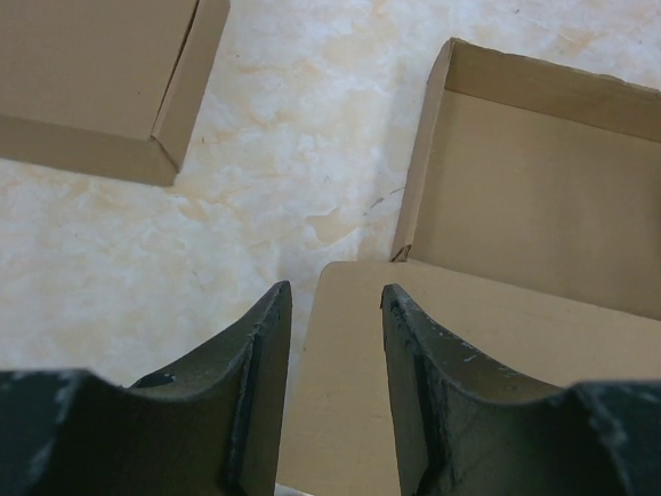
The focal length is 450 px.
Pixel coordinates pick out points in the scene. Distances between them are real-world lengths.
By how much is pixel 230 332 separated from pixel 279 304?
0.02m

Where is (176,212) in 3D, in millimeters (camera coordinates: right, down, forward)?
(-127, -30, 370)

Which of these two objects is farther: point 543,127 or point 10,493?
point 543,127

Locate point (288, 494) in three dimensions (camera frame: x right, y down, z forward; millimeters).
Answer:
(-30, 173, 315)

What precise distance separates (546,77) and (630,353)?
228 mm

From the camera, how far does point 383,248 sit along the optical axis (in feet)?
1.21

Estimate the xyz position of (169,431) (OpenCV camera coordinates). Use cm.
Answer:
(-1.8, 2.0, 4.9)

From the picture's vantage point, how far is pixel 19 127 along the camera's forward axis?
1.079 ft

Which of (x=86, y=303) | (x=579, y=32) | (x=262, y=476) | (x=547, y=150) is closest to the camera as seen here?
(x=262, y=476)

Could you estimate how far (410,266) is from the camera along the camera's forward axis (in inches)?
12.13

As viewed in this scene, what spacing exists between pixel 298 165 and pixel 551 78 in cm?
22.7

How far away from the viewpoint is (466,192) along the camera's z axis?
0.38m

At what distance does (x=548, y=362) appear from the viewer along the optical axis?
11.81 inches

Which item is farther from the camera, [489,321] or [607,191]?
[607,191]

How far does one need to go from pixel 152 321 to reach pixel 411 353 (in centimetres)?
29.8

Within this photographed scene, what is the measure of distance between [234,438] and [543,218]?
0.37 metres

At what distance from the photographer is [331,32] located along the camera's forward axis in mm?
423

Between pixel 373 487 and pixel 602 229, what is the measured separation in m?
0.28

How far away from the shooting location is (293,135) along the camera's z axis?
0.39 meters

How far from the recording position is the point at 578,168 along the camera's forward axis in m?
0.40

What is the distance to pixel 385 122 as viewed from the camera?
40.0cm

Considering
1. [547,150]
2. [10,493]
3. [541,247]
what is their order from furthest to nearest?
[547,150] > [541,247] > [10,493]

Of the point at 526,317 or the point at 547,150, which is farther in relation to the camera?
the point at 547,150
